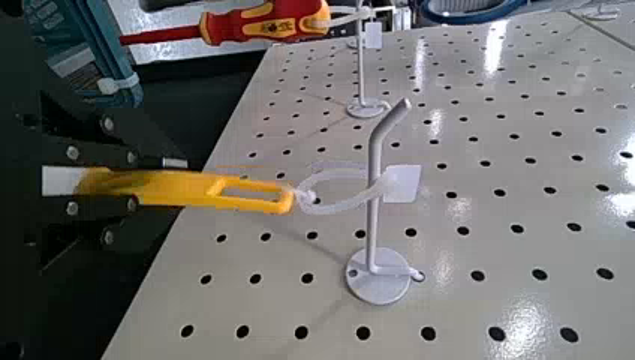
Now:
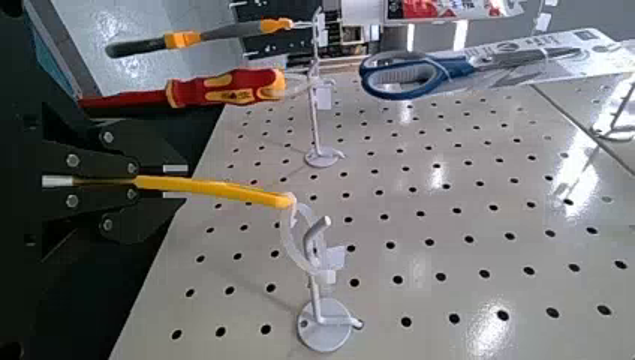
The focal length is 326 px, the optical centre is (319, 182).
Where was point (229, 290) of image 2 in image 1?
[265, 236]
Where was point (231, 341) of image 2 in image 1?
[267, 289]
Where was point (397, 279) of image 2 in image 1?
[462, 230]
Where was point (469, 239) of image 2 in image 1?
[550, 190]
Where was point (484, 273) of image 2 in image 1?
[574, 226]
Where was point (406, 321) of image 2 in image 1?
[478, 275]
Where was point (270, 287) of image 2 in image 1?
[311, 234]
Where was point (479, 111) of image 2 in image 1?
[547, 64]
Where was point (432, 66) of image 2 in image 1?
out of view
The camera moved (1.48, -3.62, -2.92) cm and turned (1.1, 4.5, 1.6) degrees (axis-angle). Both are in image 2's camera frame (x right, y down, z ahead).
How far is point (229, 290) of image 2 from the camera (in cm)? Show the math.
In image 1: (265, 236)
Lens distortion: small
Corrected for the turn = (265, 236) rotated by (-1.1, -4.5, -1.6) degrees = (240, 245)
Parallax in y = 245 − 290 = -45 px
Pixels from centre = 245 − 182 = 63 px
Depth = (focal length × move down − pixels from centre × move ahead) / parallax = (326 × (-3.62) − 63 × (-2.92)) / (-45) = (-1180.12 − (-183.96)) / (-45) = -996.16 / (-45) = 22.1 cm
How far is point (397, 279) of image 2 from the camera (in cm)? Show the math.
In image 1: (462, 230)
Lens distortion: small
Corrected for the turn = (462, 230) rotated by (-1.1, -4.5, -1.6) degrees = (434, 231)
Parallax in y = 231 − 279 = -48 px
Pixels from centre = 231 − 182 = 49 px
Depth = (focal length × move down − pixels from centre × move ahead) / parallax = (326 × (-3.62) − 49 × (-2.92)) / (-48) = (-1180.12 − (-143.08)) / (-48) = -1037.04 / (-48) = 21.6 cm
